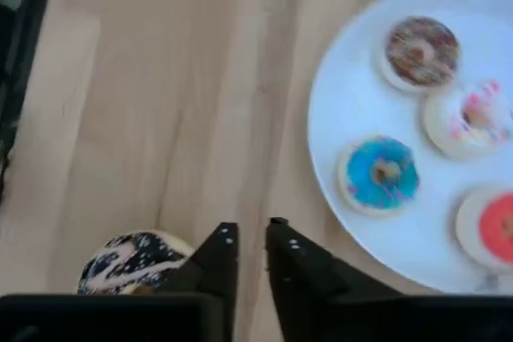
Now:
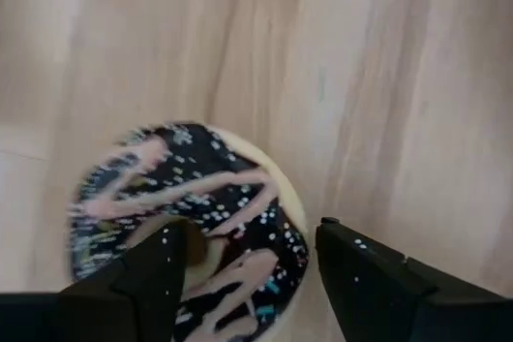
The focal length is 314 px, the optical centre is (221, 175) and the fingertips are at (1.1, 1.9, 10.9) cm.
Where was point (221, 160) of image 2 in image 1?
[164, 254]
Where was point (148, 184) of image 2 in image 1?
[124, 269]
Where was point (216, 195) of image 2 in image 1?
[162, 273]
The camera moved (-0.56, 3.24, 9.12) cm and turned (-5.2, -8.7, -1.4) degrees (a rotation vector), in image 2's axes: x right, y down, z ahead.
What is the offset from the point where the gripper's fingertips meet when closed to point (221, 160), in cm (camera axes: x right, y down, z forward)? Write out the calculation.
Same point in image 1: (164, 254)
Lens distortion: small
Corrected for the turn = (164, 254) rotated by (5.2, 8.7, 1.4) degrees = (211, 222)
Shift in y = 222 - 160 = 62 px
Pixels from centre = 222 - 175 = 47 px
Depth = (focal length * move down - pixels from centre * move ahead) / shift = (314 * 3.24 - 47 * 9.12) / 62 = (1017.36 - 428.64) / 62 = 588.72 / 62 = 9.5 cm
Right of the camera = (x - centre x) * depth / focal length = (221 - 221) * 9.5 / 314 = 0.0 cm
Down from the camera = (y - centre y) * depth / focal length = (160 - 175) * 9.5 / 314 = -0.5 cm
Offset = (right, down, depth) - fingertips = (0.0, -0.5, 9.5) - (1.1, 1.9, 10.9) = (-1.1, -2.4, -1.4) cm
Between the fingers? no
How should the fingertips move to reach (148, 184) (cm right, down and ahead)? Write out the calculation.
Same point in image 1: (124, 269)
Lens distortion: small
Corrected for the turn = (124, 269) rotated by (5.2, 8.7, 1.4) degrees = (174, 234)
Shift in y = 234 - 184 = 50 px
Pixels from centre = 234 - 175 = 59 px
Depth = (focal length * move down - pixels from centre * move ahead) / shift = (314 * 3.24 - 59 * 9.12) / 50 = (1017.36 - 538.08) / 50 = 479.28 / 50 = 9.6 cm
Right of the camera = (x - centre x) * depth / focal length = (148 - 221) * 9.6 / 314 = -2.2 cm
Down from the camera = (y - centre y) * depth / focal length = (184 - 175) * 9.6 / 314 = 0.3 cm
Offset = (right, down, depth) - fingertips = (-2.2, 0.3, 9.6) - (1.1, 1.9, 10.9) = (-3.3, -1.6, -1.3) cm
Between the fingers? no
